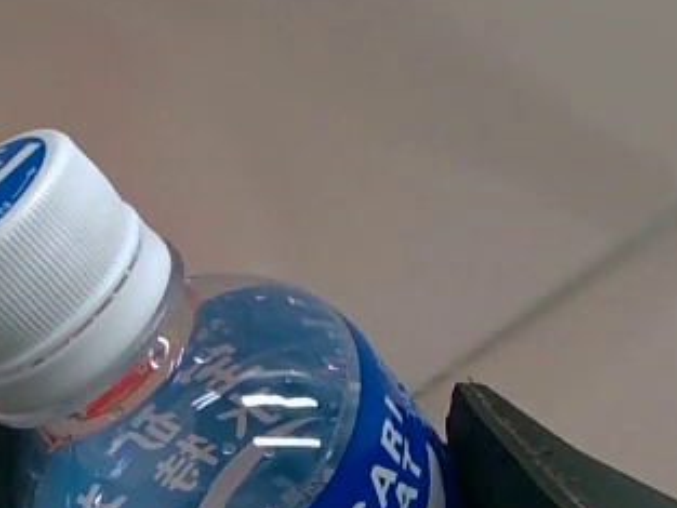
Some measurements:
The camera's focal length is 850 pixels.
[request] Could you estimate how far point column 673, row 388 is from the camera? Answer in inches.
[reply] 27.8
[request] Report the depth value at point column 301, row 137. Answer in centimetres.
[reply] 54.5
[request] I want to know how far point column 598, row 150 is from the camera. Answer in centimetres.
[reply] 64.5
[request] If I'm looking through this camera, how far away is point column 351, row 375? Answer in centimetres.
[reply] 11.3
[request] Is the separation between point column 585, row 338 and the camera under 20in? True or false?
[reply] False.
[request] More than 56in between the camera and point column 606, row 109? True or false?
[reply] False.
